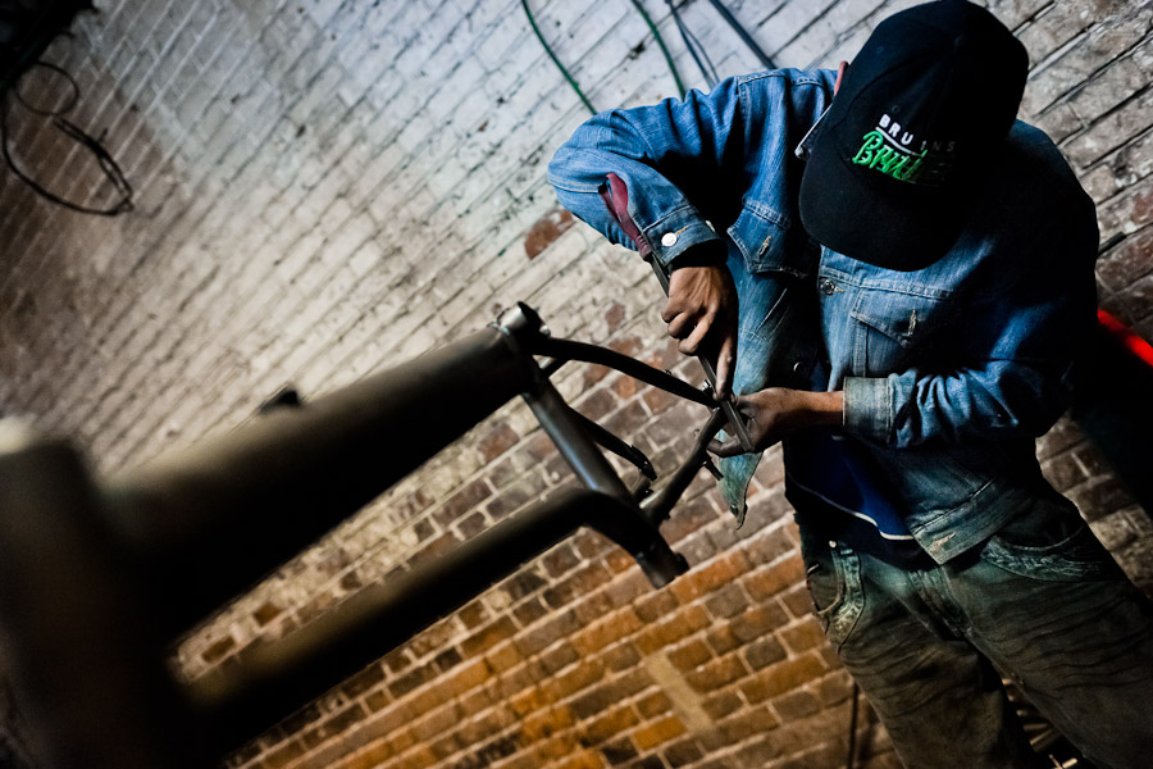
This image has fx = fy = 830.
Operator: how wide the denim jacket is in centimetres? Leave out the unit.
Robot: 54.1
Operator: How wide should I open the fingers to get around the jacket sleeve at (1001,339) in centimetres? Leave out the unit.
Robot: 14.5
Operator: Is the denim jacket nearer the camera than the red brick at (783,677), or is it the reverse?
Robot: denim jacket
